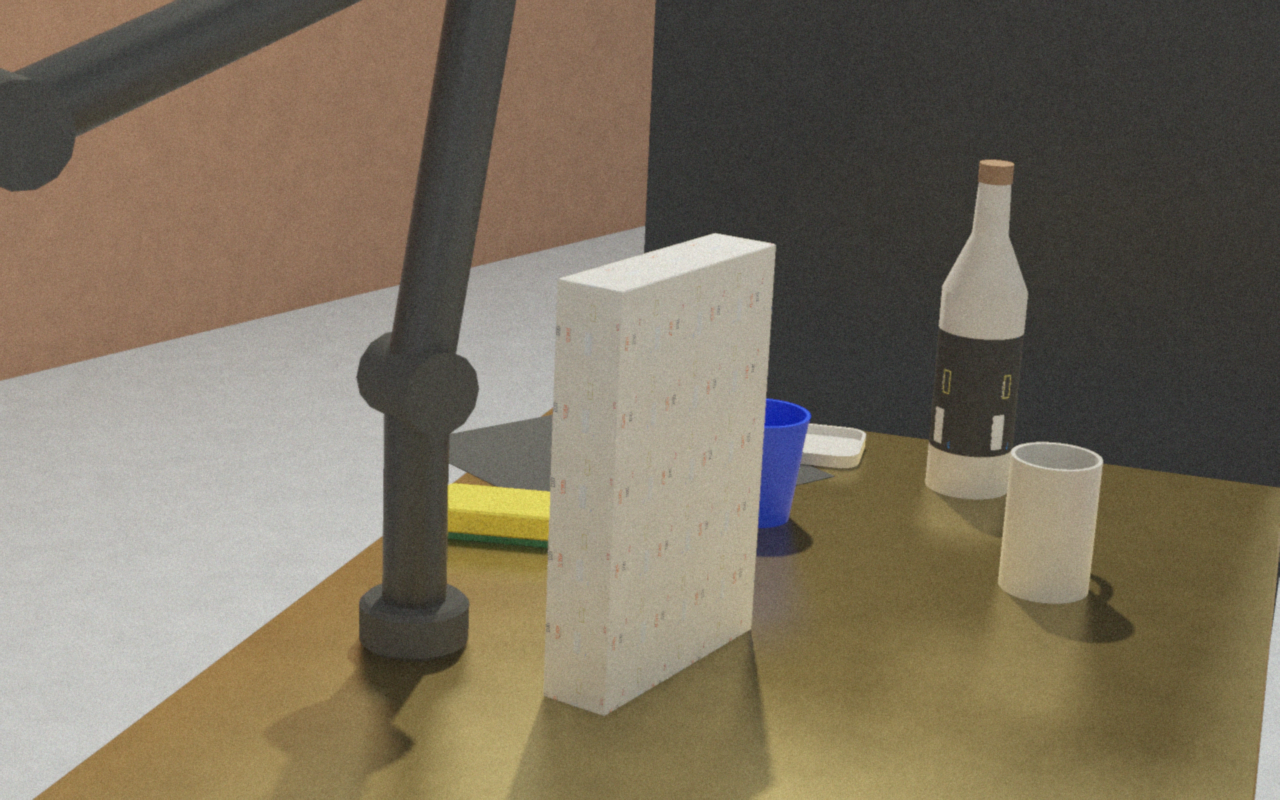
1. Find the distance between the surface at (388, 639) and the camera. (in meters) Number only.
1.50
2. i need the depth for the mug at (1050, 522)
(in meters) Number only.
1.64
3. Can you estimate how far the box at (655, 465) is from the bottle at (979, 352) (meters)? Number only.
0.53
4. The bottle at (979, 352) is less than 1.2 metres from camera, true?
Nope
